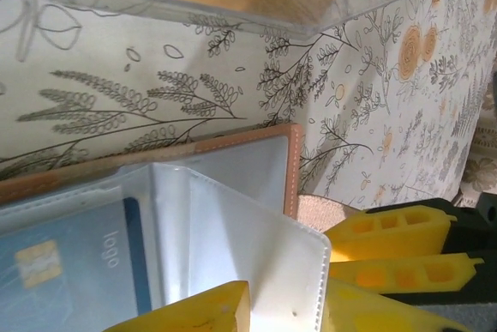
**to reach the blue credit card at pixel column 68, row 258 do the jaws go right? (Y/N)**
N

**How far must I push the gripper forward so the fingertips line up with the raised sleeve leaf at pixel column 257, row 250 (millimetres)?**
5mm

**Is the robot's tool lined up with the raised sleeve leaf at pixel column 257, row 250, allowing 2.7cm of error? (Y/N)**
Y

